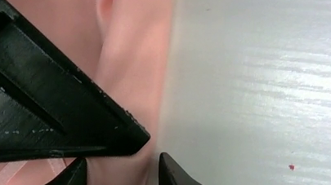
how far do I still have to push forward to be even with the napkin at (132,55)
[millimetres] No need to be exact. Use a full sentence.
Moving straight along its axis, the tool tip reaches the level of the napkin at (132,55) after 39 mm.
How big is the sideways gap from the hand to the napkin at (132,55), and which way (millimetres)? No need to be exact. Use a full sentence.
With respect to the gripper tips, the lateral displacement of the napkin at (132,55) is 6 mm right.
